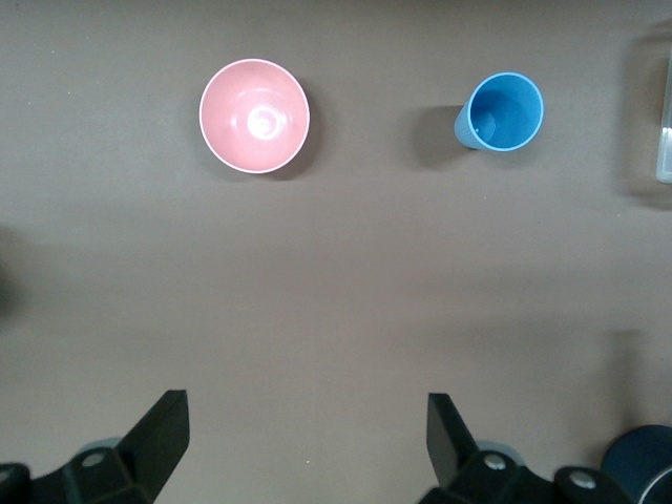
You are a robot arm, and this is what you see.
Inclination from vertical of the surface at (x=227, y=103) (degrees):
43 deg
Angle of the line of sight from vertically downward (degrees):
8 deg
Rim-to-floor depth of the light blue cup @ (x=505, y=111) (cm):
9.9cm
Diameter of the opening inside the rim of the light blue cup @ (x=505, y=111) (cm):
7.6cm
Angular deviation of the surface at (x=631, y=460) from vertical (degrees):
6 deg
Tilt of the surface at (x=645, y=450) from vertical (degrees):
6 deg
